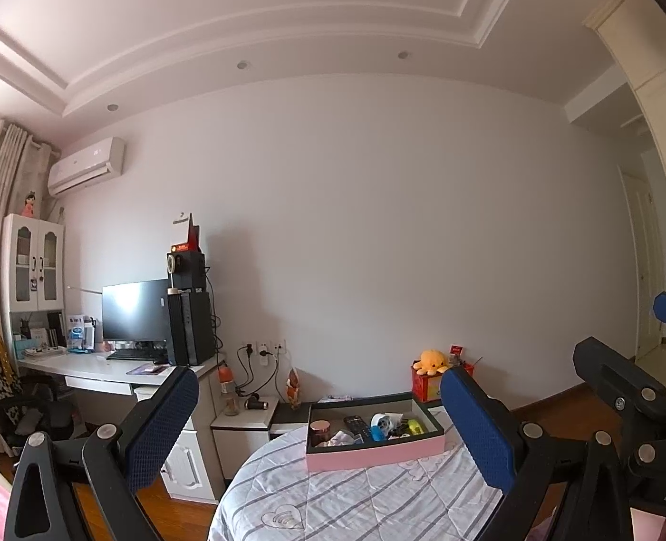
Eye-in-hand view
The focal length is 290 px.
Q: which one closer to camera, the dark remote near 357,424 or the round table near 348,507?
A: The round table
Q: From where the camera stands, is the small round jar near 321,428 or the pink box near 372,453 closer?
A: The pink box
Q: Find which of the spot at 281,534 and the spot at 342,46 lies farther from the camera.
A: The spot at 342,46
